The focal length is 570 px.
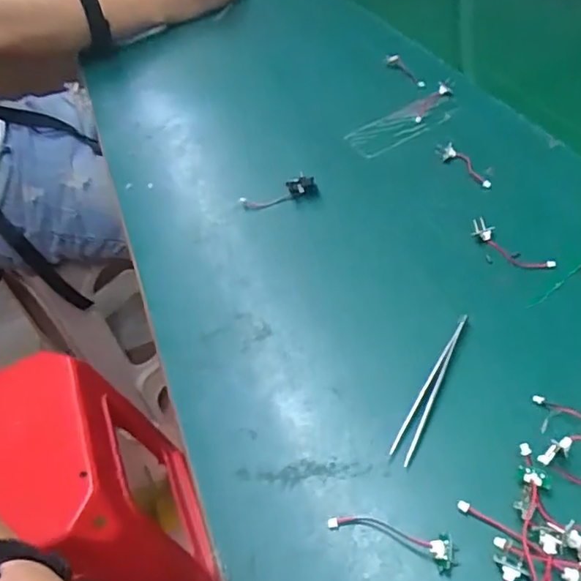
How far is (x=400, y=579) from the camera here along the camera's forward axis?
0.25 m

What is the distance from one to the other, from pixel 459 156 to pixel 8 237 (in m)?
0.81

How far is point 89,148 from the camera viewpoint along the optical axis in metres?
1.10

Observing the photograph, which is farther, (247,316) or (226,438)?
(247,316)

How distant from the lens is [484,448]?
0.932 feet

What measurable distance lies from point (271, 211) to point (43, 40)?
0.55 m

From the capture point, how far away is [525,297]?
1.169ft

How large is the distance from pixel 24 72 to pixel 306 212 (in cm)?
97.3

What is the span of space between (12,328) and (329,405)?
197.3 cm

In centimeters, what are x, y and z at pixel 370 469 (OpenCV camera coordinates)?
(4.3, 9.5, 29.4)

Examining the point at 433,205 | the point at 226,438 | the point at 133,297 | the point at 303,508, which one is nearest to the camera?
the point at 303,508

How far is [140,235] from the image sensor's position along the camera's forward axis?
1.663 ft

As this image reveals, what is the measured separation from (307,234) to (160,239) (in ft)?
0.43

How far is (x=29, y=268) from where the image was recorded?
1.05m

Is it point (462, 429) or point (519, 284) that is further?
point (519, 284)

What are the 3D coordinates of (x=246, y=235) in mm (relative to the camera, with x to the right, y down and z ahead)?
(-34, -43, 467)

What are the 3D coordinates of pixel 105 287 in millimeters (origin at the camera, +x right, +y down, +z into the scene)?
(-511, -4, 1621)

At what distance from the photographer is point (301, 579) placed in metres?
0.26

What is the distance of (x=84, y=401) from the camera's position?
79.5 cm

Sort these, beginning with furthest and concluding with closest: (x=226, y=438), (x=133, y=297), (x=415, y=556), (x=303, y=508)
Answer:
(x=133, y=297) → (x=226, y=438) → (x=303, y=508) → (x=415, y=556)

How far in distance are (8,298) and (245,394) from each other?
189.3 centimetres

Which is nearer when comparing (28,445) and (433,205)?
(433,205)

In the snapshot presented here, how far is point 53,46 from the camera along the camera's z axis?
2.768ft
